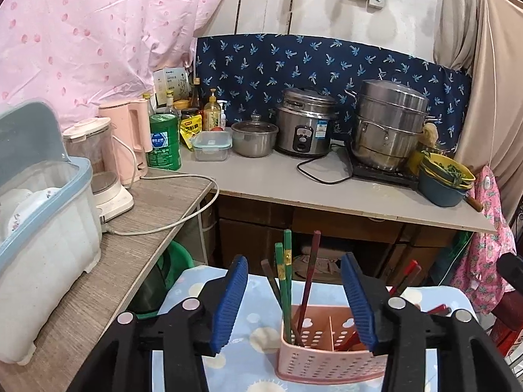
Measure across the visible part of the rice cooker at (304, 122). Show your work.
Actual size ≈ 22.8 cm
Opposite edges: (276, 120), (333, 125)
Size in pixels = √((333 − 276)² + (125 − 120)²) = 57 px
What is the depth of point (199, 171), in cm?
75.0
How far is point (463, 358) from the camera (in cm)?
4.3
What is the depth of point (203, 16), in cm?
83.2
